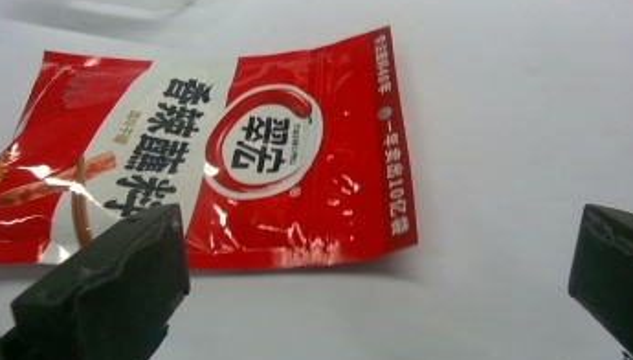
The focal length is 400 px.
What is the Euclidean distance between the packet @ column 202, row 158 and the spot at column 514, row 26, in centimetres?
About 22.1 cm.

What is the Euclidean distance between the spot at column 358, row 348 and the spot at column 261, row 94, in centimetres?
About 15.7 cm.

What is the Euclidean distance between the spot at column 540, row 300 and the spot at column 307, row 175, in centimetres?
About 11.3 cm.

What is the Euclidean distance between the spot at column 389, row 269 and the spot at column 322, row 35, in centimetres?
About 18.7 cm.

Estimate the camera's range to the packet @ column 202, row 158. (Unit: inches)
Somewhere near 8.2 in.

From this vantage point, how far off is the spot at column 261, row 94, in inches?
I'd estimate 9.5 in.

